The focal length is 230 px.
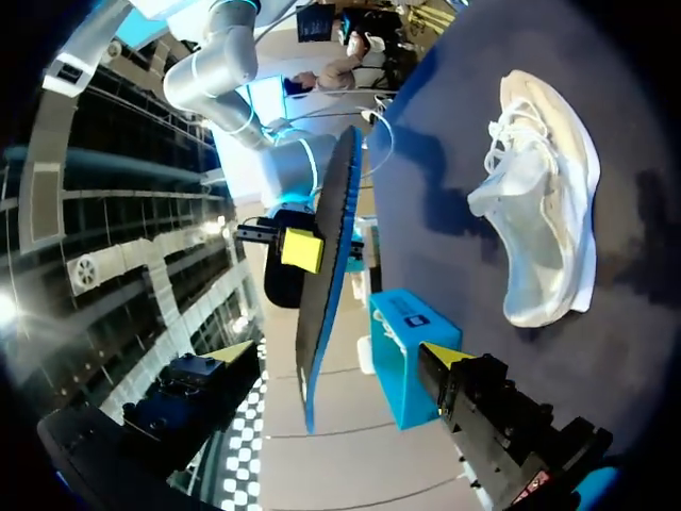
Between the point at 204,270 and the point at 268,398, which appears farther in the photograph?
the point at 204,270

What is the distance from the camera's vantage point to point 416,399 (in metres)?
0.452

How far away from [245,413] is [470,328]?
4.572 m

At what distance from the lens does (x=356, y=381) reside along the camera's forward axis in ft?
7.218

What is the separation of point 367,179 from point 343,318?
1731 mm

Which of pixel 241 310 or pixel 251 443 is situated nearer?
pixel 251 443

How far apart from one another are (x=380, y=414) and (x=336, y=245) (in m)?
2.314

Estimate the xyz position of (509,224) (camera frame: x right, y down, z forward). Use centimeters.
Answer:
(17.8, -3.9, 18.3)

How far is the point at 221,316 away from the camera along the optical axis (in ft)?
18.393

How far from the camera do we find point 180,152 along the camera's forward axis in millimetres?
4030

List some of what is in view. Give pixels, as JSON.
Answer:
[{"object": "shoe", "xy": [537, 213]}]

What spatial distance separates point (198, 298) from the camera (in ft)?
15.603

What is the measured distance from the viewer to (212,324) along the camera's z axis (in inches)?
201.98

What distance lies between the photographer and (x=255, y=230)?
212mm

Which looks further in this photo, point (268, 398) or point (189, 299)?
point (189, 299)

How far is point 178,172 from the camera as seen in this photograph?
4079 mm

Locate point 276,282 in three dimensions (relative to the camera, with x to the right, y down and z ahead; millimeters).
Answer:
(-70, 24, 247)

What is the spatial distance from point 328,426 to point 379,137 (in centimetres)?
228.2
